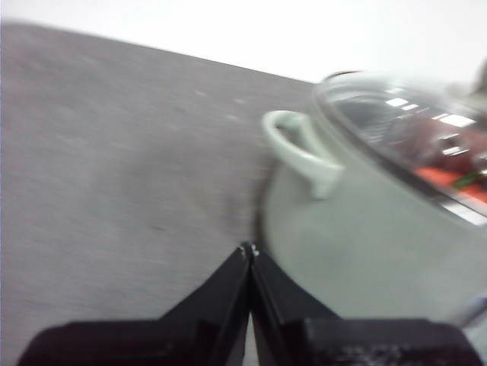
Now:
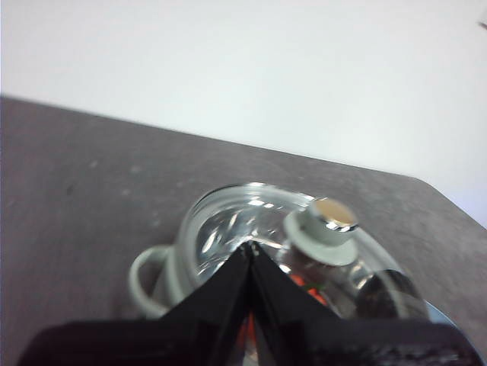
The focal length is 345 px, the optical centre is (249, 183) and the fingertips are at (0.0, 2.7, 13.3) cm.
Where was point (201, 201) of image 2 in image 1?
[326, 83]
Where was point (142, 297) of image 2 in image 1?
[289, 144]
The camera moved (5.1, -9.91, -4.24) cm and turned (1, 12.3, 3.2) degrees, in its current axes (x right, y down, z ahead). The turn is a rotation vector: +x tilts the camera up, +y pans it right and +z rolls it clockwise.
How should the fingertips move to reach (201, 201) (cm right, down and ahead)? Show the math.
In image 1: (326, 83)
Lens distortion: small
Without the rotation = (326, 83) rotated by (-1, -12.3, -3.2) degrees = (245, 90)
Parallax in y = 90 − 201 = -111 px
Pixels from centre = 90 − 183 = -93 px
Depth = (focal length × move down − pixels from centre × move ahead) ÷ parallax = (345 × (-9.91) − (-93) × (-4.24)) ÷ (-111) = (-3418.95 − 394.32) ÷ (-111) = -3813.27 ÷ (-111) = 34.4 cm
Right of the camera = (x − centre x) × depth ÷ focal length = (201 − 249) × 34.4 ÷ 345 = -4.8 cm
Down from the camera = (y − centre y) × depth ÷ focal length = (201 − 183) × 34.4 ÷ 345 = 1.8 cm
Offset = (right, down, depth) − fingertips = (-4.8, 1.8, 34.4) − (0.0, 2.7, 13.3) = (-4.8, -0.9, 21.1) cm
Is that point where the fingertips would close? no
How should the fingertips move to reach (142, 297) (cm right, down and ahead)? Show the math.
In image 1: (289, 144)
Lens distortion: small
Without the rotation = (289, 144) rotated by (-1, -12.3, -3.2) degrees = (213, 150)
Parallax in y = 150 − 297 = -147 px
Pixels from centre = 150 − 183 = -33 px
Depth = (focal length × move down − pixels from centre × move ahead) ÷ parallax = (345 × (-9.91) − (-33) × (-4.24)) ÷ (-147) = (-3418.95 − 139.92) ÷ (-147) = -3558.87 ÷ (-147) = 24.2 cm
Right of the camera = (x − centre x) × depth ÷ focal length = (142 − 249) × 24.2 ÷ 345 = -7.5 cm
Down from the camera = (y − centre y) × depth ÷ focal length = (297 − 183) × 24.2 ÷ 345 = 8.0 cm
Offset = (right, down, depth) − fingertips = (-7.5, 8.0, 24.2) − (0.0, 2.7, 13.3) = (-7.5, 5.3, 10.9) cm
Is that point where the fingertips would close? no
